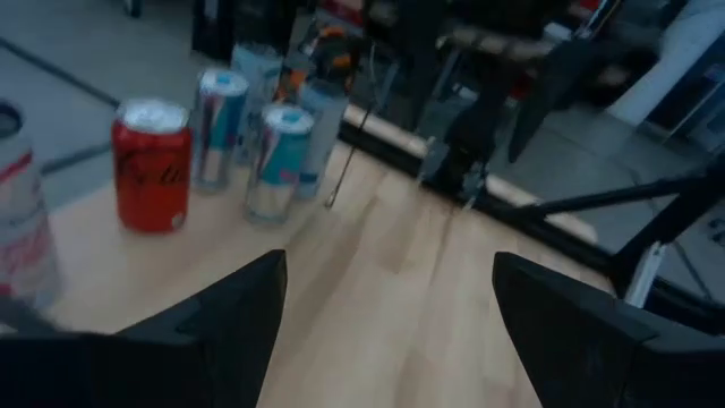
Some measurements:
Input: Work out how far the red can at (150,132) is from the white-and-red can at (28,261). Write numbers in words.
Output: one hundred twenty-five millimetres
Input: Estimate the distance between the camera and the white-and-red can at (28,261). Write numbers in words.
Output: two hundred fifty-one millimetres
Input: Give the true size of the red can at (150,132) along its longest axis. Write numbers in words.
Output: one hundred twenty-six millimetres
